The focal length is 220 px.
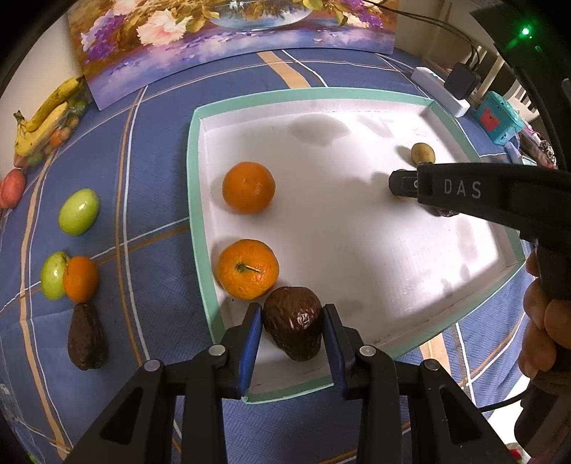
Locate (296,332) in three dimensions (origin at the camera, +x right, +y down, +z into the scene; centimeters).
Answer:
(0.4, 4.1, 10.5)

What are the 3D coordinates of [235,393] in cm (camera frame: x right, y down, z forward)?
(-1.8, 4.9, 6.2)

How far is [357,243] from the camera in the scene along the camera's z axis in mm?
151

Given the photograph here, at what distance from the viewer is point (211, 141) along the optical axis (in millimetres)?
175

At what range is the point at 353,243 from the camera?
0.497ft

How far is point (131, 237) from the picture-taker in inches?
5.80

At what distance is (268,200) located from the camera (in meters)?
0.140

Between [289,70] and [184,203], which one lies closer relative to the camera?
[184,203]

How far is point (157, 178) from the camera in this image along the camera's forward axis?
6.47 inches

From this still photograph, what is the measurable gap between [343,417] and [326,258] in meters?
0.115

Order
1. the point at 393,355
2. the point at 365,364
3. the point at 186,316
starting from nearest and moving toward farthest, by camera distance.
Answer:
the point at 365,364 → the point at 393,355 → the point at 186,316

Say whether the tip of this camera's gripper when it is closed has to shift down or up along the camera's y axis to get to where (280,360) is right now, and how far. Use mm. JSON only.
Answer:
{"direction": "down", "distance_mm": 34}

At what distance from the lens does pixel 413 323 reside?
0.136 metres

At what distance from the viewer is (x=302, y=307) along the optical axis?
0.109 metres

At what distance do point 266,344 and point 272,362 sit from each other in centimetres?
1.2

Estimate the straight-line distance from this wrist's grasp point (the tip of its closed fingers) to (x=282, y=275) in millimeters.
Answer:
22

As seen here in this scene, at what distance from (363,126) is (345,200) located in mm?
102

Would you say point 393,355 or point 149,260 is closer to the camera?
point 393,355

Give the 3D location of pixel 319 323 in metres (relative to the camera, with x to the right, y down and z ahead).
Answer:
(0.016, 0.038, 0.111)

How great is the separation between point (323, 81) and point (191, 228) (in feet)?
0.778

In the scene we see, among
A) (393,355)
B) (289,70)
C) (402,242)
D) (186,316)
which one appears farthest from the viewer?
(289,70)

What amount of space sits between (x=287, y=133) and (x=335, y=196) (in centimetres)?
7.9

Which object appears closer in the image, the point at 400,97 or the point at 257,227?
the point at 257,227

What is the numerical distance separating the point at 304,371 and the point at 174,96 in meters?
0.327

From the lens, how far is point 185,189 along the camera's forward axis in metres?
0.162

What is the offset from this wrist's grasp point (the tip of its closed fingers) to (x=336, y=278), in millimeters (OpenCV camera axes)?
(32, -16, 13)

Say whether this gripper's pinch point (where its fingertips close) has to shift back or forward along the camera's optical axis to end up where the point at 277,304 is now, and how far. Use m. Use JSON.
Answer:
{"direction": "back", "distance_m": 0.020}
